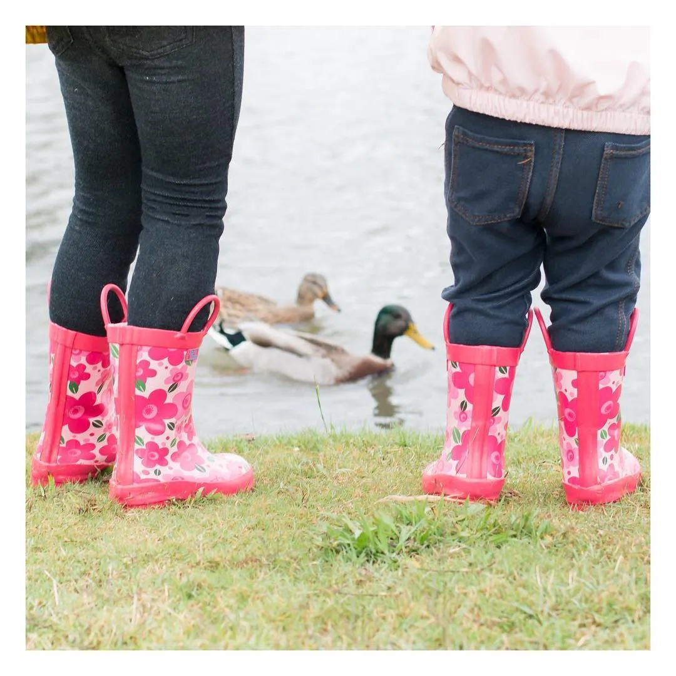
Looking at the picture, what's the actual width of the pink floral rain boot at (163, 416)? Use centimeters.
roughly 7.2 cm

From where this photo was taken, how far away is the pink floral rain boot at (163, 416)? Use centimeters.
roughly 144.5 cm

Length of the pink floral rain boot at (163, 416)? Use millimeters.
roughly 225 mm

